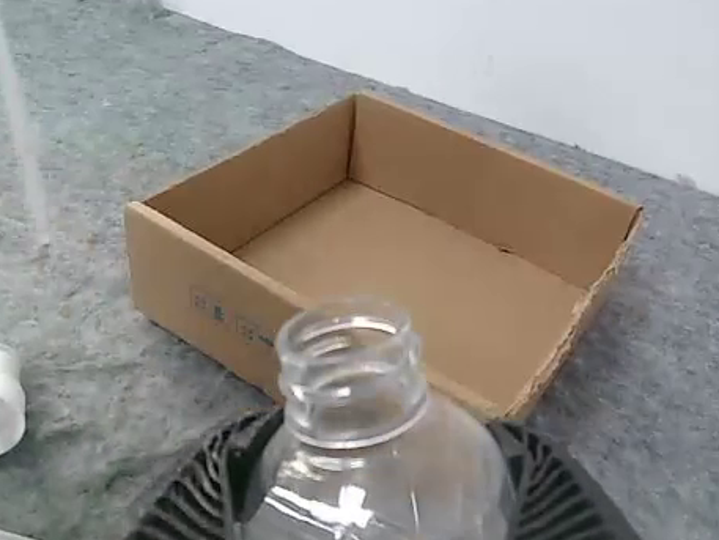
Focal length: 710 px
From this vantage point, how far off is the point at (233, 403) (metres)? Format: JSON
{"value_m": 0.271}
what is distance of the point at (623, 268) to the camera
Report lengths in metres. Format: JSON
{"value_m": 0.360}
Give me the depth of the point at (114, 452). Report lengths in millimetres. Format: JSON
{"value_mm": 250}
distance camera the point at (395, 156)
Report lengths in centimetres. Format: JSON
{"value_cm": 37.8}
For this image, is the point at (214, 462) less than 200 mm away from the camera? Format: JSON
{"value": true}
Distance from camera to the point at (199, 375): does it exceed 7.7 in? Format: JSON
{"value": true}
